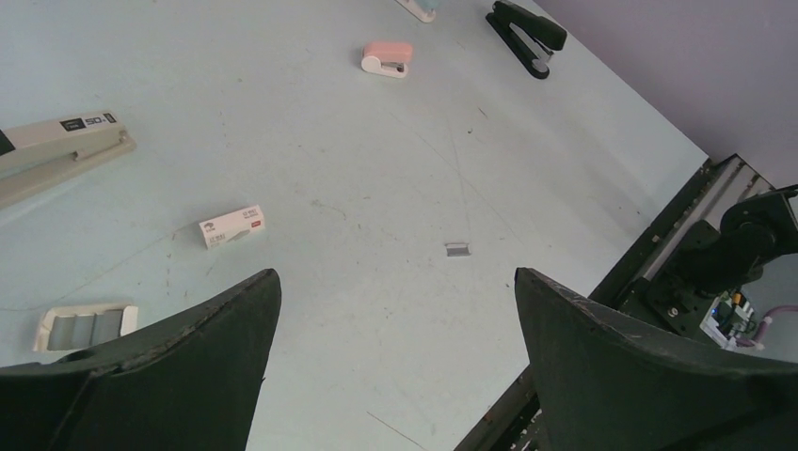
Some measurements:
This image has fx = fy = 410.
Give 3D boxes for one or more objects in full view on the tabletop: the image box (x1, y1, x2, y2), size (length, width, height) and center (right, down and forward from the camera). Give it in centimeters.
small white box: [199, 205, 265, 249]; [5.3, 2.0, 3.0]; [-15.3, 0.4, 37.6] cm

